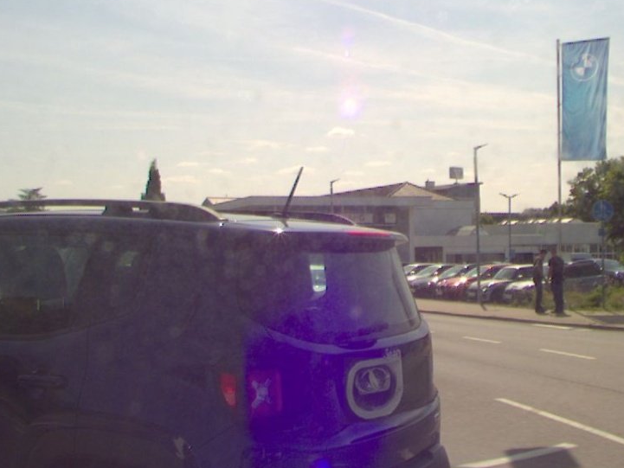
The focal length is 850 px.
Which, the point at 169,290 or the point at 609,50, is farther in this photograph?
the point at 609,50

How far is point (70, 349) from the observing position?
324 centimetres

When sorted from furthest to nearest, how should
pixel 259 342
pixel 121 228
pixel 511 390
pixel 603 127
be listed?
pixel 603 127 > pixel 511 390 > pixel 121 228 > pixel 259 342

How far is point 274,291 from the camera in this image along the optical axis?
2.86 m

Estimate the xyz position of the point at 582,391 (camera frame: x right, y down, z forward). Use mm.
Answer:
(3135, 1752, 9778)

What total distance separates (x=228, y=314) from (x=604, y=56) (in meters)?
25.0

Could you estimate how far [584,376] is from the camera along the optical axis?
11.2m

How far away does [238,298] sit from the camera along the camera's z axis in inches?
114

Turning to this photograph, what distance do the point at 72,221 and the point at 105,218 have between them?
0.33 metres

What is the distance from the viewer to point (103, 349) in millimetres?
3211

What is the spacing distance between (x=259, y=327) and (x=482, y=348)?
1.08 meters

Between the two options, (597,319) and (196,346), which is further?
(597,319)

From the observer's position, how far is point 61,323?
369cm

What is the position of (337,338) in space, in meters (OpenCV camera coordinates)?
(0.09, 0.34, 2.86)

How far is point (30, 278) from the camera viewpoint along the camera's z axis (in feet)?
11.6

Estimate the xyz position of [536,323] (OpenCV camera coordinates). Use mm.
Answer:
(5827, 2250, 21980)

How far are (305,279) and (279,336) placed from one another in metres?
0.20

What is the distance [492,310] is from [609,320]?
5601 mm

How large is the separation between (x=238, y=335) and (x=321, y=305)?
33cm

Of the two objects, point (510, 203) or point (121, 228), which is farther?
point (510, 203)

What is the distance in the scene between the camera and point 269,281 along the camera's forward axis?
9.56ft

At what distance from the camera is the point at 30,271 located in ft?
11.3

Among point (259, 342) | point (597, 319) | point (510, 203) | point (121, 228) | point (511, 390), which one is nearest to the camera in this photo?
point (259, 342)
